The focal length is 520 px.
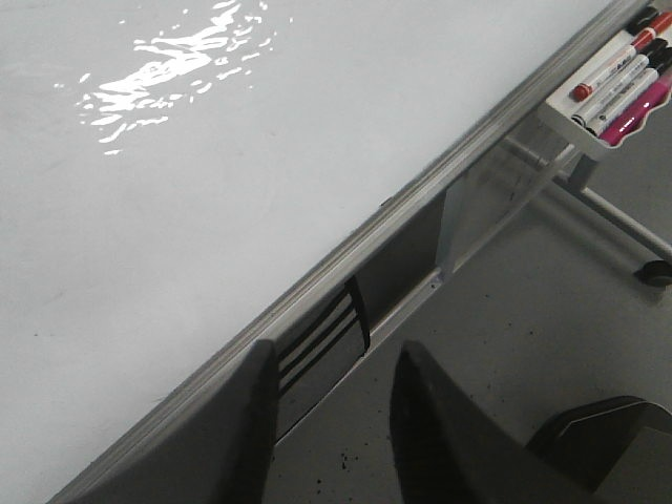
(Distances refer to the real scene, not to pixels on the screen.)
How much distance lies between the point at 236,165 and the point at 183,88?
0.04 metres

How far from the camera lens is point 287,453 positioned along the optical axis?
1.04m

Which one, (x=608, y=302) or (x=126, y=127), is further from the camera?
(x=608, y=302)

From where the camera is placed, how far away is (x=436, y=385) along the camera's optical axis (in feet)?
0.30

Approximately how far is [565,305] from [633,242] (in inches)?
8.64

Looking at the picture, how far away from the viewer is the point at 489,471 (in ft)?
0.22

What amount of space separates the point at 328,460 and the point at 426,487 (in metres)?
1.03

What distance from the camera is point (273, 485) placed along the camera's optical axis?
40.05 inches

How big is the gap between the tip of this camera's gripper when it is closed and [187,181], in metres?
0.16

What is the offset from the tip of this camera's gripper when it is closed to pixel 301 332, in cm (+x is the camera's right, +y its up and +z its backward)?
(-2.8, -5.0, -30.5)

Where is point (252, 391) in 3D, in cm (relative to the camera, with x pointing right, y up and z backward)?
(-1.4, -2.7, -8.7)

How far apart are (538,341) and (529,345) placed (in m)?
0.02

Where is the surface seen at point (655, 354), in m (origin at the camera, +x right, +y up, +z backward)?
(0.643, -0.248, -1.053)

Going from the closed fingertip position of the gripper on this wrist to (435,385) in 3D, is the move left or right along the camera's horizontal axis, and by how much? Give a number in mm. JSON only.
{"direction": "right", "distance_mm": 18}

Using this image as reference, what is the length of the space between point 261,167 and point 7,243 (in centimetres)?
11.5

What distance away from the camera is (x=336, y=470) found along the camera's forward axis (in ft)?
3.35

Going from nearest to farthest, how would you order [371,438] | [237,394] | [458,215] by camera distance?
[237,394]
[458,215]
[371,438]

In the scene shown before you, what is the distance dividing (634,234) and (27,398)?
113.9 cm

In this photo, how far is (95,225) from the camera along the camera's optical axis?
0.759ft

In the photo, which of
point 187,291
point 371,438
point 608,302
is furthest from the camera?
point 608,302

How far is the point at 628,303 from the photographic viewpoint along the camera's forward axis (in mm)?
1103

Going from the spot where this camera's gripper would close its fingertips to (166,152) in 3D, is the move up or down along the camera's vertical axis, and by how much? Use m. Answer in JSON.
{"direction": "up", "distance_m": 0.069}

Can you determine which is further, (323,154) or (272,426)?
(323,154)

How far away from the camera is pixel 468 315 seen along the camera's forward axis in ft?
3.70

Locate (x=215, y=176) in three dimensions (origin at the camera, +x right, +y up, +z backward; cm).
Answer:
(-5.9, 2.6, -25.2)

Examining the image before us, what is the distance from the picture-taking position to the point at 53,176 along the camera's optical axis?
0.720 ft

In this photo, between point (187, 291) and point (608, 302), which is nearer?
point (187, 291)
